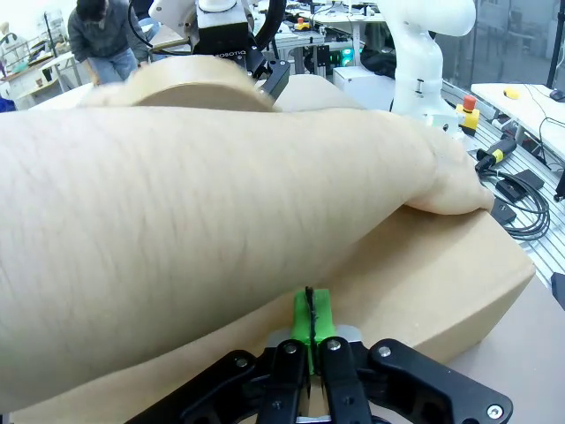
Need depth of pixel (85, 274) from the camera. approx. 2.5 inches
Estimate how far from the lens pixel (476, 56) is. approx. 102.5 inches
Guess how far pixel (368, 81) is from the lens. approx. 73.2 inches
Compute the norm of the vector from pixel (431, 72) to pixel (484, 201). approx. 20.6 inches
So how far away from us is pixel (316, 31) in this picture? approx. 78.2 inches
Is the separation between pixel (431, 72) and the camera under 10 inches? True or false? false
In this picture, how far from the camera is pixel (405, 240)? approx. 7.8 inches
the depth at pixel (484, 201)? approx. 8.2 inches
